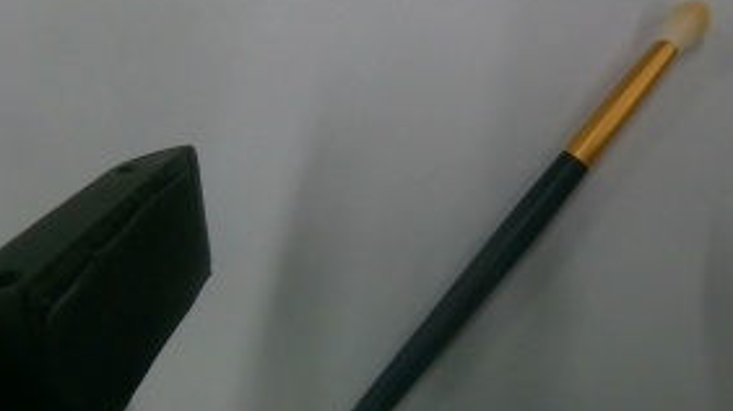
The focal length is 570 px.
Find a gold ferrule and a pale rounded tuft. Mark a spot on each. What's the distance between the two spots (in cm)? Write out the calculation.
Gold ferrule: at (619, 105), depth ≈ 13.1 cm
Pale rounded tuft: at (690, 19), depth ≈ 13.7 cm
Gap across the image ≈ 2.8 cm
Depth gap = 13.7 - 13.1 = 0.6 cm
Straight-line distance = √(gap across the image² + depth gap²) = √(2.8² + 0.6²) = 2.9 cm
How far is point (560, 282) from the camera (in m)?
0.13
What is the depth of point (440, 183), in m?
0.14
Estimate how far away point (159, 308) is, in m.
0.08
